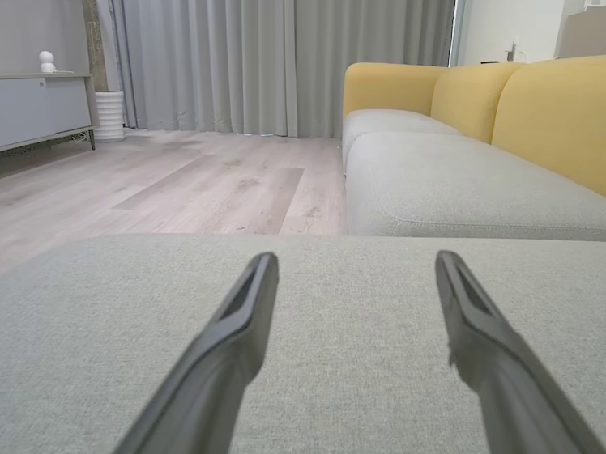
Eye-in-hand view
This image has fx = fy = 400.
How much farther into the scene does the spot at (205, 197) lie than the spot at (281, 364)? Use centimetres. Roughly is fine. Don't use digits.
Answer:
one hundred sixty-four centimetres
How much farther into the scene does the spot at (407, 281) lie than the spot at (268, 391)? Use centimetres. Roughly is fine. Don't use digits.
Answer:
twelve centimetres
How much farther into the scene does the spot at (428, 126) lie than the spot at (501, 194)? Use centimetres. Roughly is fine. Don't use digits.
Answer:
one hundred nine centimetres
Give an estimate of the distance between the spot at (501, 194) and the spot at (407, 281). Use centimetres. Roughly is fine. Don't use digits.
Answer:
forty-nine centimetres
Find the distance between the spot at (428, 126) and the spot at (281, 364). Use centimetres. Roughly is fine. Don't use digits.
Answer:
one hundred seventy-seven centimetres
